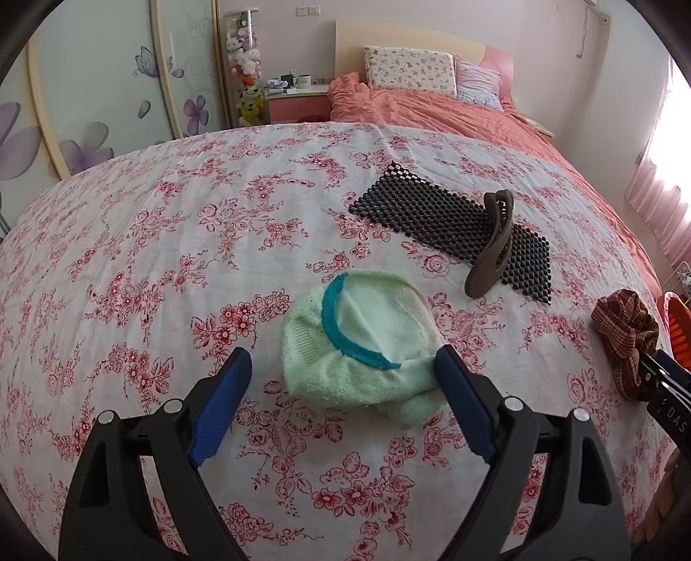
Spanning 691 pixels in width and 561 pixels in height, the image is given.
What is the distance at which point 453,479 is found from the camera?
8.6 centimetres

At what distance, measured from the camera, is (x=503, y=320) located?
5.36 inches

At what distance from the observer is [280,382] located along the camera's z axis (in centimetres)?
11.4

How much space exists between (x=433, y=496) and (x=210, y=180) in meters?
0.284

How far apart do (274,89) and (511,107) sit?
6.205 ft

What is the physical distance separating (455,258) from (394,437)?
116 millimetres

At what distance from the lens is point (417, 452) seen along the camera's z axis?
0.095m

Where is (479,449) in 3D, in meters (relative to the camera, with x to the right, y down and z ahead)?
(0.041, 0.051, 0.061)

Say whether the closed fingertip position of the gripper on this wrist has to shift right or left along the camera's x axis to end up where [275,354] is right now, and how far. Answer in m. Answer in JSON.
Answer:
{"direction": "left", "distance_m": 0.032}

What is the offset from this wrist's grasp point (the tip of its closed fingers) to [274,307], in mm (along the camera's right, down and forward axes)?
(-37, -21, 7)

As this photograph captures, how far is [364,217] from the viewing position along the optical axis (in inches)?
7.26

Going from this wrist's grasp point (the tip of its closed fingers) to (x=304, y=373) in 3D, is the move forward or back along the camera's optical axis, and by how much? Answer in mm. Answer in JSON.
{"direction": "back", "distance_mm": 35}

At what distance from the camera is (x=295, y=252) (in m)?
0.162

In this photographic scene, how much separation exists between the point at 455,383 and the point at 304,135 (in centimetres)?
29.8

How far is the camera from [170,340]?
12.1cm

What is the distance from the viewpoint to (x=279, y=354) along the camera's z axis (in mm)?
122

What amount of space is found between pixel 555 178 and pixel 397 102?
4.298 feet

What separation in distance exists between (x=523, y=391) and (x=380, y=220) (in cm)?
14.3

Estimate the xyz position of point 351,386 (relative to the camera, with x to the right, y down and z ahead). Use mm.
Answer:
(3, 38, 93)

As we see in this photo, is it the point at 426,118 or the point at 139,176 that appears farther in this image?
the point at 426,118

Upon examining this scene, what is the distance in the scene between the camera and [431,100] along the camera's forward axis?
4.468 ft

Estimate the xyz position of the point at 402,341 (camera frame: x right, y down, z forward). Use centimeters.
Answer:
(2.5, 2.5, 11.0)

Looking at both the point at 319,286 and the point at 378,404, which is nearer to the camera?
the point at 378,404

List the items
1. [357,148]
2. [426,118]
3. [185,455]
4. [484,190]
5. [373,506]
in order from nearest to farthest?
[185,455] < [373,506] < [484,190] < [357,148] < [426,118]

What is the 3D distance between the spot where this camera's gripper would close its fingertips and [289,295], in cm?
4.2

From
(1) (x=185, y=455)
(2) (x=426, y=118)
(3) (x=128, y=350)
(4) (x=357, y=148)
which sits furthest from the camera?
(2) (x=426, y=118)

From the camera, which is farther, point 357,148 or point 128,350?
point 357,148
